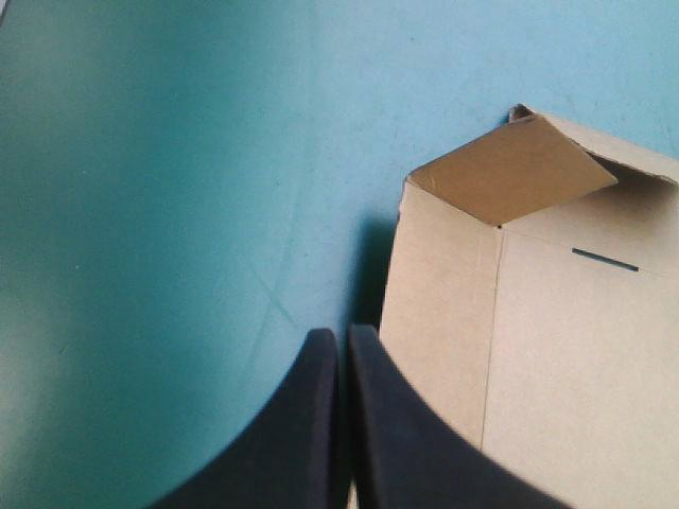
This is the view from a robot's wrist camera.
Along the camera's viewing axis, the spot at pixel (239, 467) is 0.067 m out.
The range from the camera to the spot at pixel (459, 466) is 0.066 m.
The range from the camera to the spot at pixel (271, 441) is 0.073 m.
